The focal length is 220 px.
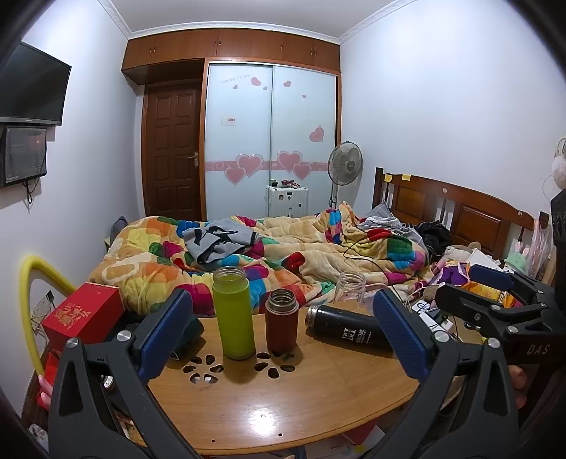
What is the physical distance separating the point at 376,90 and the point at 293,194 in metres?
1.31

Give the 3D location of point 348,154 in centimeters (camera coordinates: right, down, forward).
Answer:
(61.7, -69.1, 189.4)

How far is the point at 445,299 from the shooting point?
11.4 cm

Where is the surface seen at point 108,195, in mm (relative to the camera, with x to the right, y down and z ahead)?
(-1769, -330, 1657)

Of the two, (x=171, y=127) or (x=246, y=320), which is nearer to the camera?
(x=246, y=320)

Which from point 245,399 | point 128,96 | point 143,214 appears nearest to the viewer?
point 245,399

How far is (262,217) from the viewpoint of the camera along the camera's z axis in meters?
2.44

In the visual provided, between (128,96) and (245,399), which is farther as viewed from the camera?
(128,96)

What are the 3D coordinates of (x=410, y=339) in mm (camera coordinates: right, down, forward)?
(53, 47, 71)

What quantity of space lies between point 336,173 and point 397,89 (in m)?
0.98

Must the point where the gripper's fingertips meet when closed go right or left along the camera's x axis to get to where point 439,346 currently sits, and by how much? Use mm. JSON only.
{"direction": "right", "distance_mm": 60}

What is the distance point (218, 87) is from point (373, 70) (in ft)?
5.19

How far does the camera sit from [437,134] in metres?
1.09

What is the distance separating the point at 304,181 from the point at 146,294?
2.11 metres

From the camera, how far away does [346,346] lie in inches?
15.50

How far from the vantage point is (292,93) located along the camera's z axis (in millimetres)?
2071

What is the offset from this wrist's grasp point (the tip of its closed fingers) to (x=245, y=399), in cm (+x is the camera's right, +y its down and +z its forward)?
(-6.1, 24.4, 13.8)

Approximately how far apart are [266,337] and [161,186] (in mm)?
2791

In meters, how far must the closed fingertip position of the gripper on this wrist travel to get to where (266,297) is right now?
0.58

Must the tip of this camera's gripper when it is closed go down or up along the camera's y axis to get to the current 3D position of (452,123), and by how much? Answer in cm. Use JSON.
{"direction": "up", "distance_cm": 70.4}

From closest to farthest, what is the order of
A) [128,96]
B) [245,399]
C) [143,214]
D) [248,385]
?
1. [245,399]
2. [248,385]
3. [128,96]
4. [143,214]

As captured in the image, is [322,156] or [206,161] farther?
[322,156]

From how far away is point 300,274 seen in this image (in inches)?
32.71

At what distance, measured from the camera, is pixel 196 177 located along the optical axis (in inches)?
103.50

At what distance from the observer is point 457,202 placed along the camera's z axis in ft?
3.31

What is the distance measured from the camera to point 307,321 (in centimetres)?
43.0

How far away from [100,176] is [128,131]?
3.036 feet
